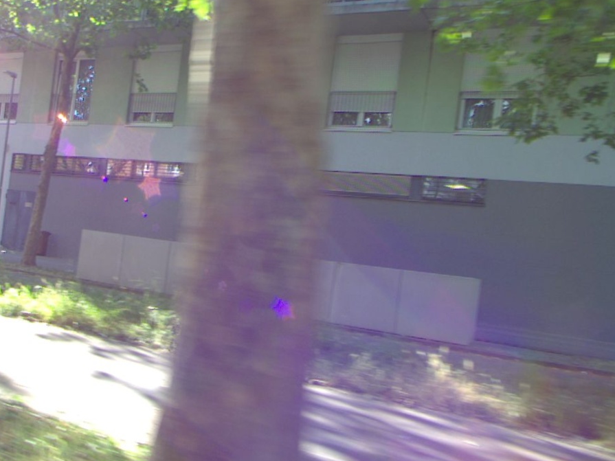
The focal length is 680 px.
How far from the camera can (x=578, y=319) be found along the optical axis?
1858cm

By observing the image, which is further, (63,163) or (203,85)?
(63,163)

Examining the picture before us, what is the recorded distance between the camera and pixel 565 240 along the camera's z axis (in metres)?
18.8

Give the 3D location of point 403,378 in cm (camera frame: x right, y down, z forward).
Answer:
(94, 145, 712)

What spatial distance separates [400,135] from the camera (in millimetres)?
20555

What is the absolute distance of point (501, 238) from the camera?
19351mm

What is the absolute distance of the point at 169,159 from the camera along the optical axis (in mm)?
23235

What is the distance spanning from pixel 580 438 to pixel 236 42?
16.6ft

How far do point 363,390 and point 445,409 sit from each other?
746 mm

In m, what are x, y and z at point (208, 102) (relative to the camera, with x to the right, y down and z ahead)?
(-0.33, -0.41, 2.26)

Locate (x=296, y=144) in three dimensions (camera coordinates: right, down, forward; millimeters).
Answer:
(-42, -264, 2215)

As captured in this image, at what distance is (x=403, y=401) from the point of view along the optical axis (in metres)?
6.41

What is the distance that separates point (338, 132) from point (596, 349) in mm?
15873

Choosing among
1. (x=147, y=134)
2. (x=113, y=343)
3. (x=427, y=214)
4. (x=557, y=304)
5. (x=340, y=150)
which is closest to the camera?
(x=340, y=150)

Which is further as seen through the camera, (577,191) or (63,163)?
(63,163)

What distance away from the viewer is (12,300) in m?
8.37

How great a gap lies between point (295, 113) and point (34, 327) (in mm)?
6377

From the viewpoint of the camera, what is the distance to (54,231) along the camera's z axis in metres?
24.8

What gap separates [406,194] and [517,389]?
1320cm

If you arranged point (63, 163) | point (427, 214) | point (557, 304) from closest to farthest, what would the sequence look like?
1. point (557, 304)
2. point (427, 214)
3. point (63, 163)

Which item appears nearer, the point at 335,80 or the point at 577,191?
the point at 335,80

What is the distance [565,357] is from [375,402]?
9.31 metres

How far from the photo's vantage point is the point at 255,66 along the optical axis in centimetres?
220
